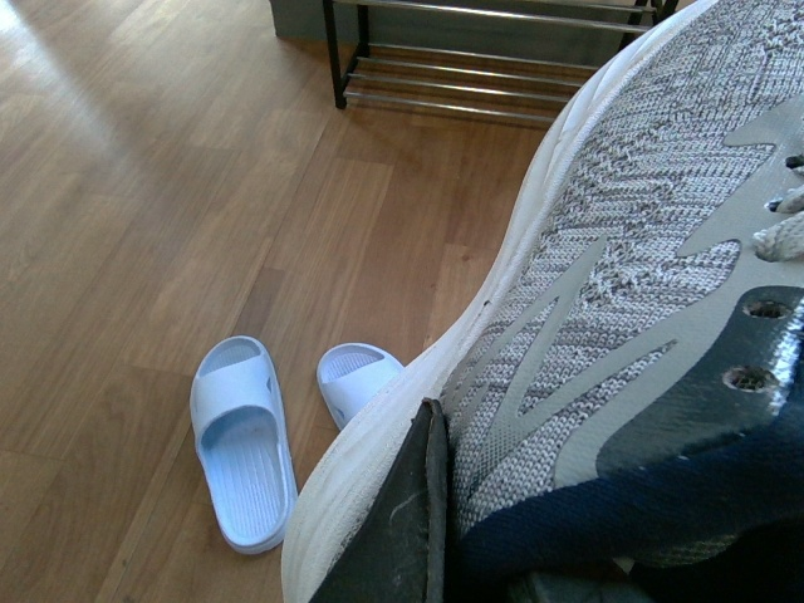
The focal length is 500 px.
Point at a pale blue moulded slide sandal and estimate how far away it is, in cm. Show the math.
Position in the image: (235, 398)
Edge pixels: (225, 341), (260, 551)
Apparent size = √((260 - 225)² + (551 - 341)²) = 213 px
Real size ≈ 25.3 cm
Depth = focal length × real size / apparent size = 500 × 25.3 / 213 = 59.4 cm
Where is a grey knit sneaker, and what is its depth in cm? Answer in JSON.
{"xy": [623, 407], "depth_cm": 6.5}
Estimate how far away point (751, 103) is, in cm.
10.7
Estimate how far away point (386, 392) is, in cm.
13.9
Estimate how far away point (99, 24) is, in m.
1.135
